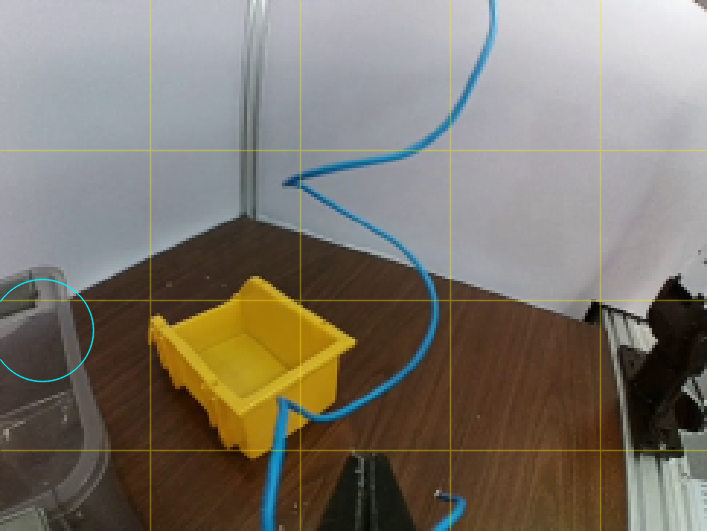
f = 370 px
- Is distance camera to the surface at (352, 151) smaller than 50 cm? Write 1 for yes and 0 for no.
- 0
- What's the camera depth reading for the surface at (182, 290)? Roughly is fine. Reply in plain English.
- Along the camera's viewing axis, the surface at (182, 290) is 47 cm out.
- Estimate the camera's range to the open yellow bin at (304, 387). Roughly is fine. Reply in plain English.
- The camera is separated from the open yellow bin at (304, 387) by 28 cm.
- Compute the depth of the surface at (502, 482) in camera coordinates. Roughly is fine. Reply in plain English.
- Measured from the camera, the surface at (502, 482) is 27 cm away.
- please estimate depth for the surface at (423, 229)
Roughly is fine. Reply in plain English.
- The surface at (423, 229) has a depth from the camera of 63 cm.
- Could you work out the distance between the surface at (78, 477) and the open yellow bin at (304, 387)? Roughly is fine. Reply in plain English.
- Straight-line distance, the surface at (78, 477) to the open yellow bin at (304, 387): 19 cm.
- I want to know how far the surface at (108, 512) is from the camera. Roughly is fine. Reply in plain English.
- The surface at (108, 512) has a depth from the camera of 14 cm.
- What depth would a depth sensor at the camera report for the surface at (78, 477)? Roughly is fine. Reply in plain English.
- The distance from the camera to the surface at (78, 477) is 11 cm.
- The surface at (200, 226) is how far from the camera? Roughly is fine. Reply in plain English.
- From the lens, the surface at (200, 226) is about 67 cm away.
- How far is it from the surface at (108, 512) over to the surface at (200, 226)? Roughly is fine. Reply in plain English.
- The Euclidean distance from the surface at (108, 512) to the surface at (200, 226) measures 61 cm.
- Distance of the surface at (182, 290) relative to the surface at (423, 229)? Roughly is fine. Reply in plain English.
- The estimated distance from the surface at (182, 290) to the surface at (423, 229) is 40 cm.
